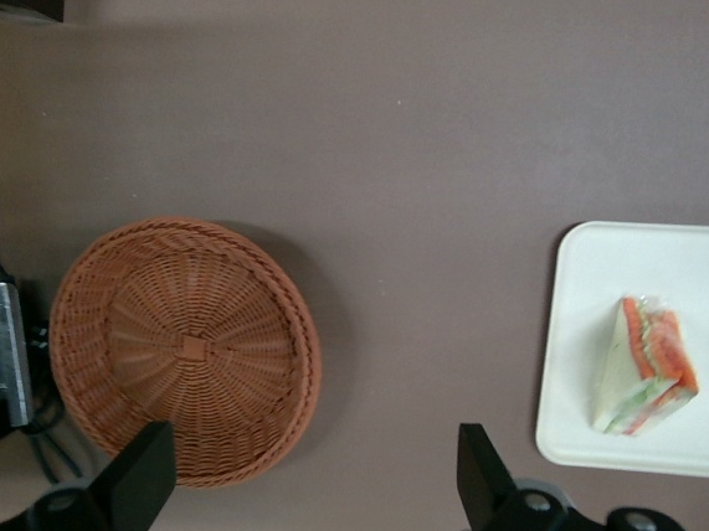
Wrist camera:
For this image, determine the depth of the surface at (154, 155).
~51.6 cm
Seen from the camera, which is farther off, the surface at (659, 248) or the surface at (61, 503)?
the surface at (659, 248)
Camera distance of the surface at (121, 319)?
~53.6 cm
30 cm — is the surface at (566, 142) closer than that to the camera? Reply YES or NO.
NO
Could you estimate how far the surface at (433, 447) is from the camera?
~54.0 cm
